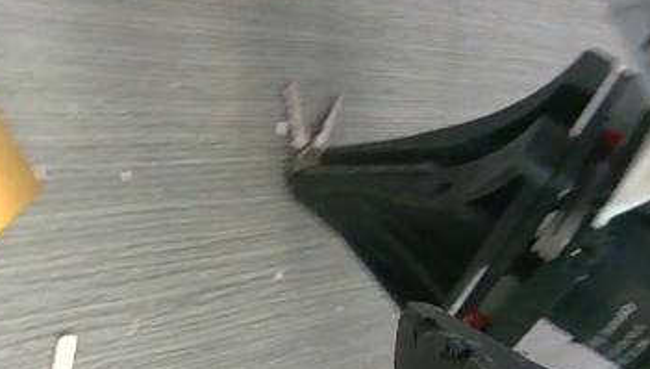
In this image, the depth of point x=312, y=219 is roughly 35.2 cm.
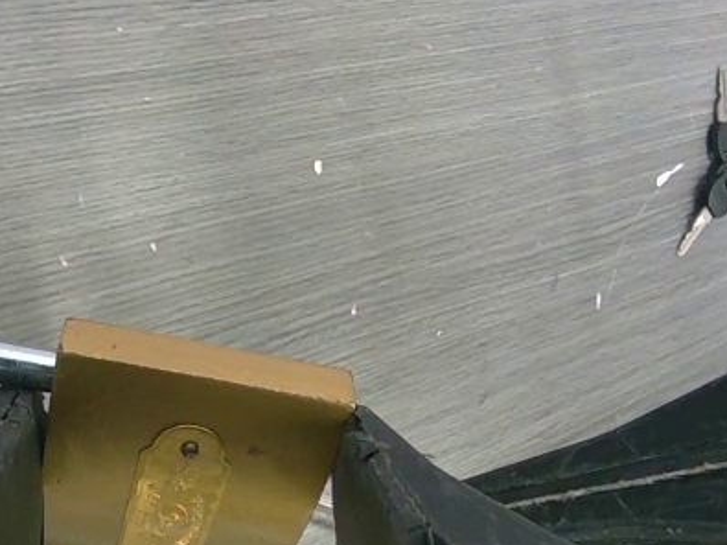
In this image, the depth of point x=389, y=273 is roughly 35.5 cm.
